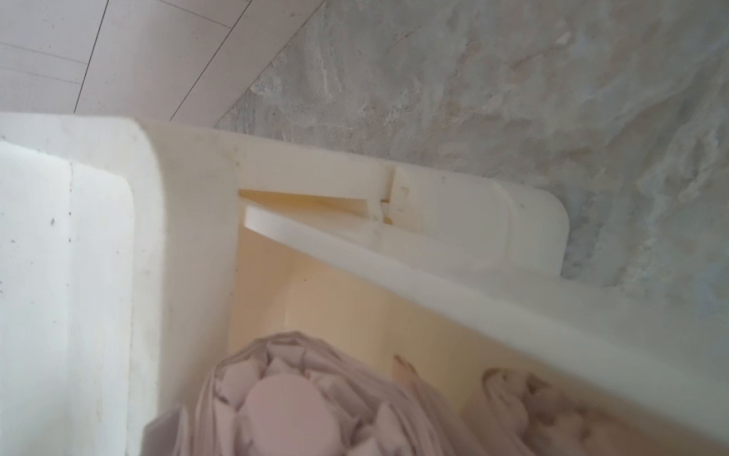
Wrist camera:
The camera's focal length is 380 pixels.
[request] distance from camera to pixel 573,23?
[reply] about 264 mm
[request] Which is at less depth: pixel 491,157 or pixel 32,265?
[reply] pixel 32,265
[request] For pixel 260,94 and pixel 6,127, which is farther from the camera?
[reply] pixel 260,94
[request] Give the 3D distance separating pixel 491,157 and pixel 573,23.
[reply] about 84 mm
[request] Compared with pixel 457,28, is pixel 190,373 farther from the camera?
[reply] no
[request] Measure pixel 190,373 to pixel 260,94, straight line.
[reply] about 446 mm
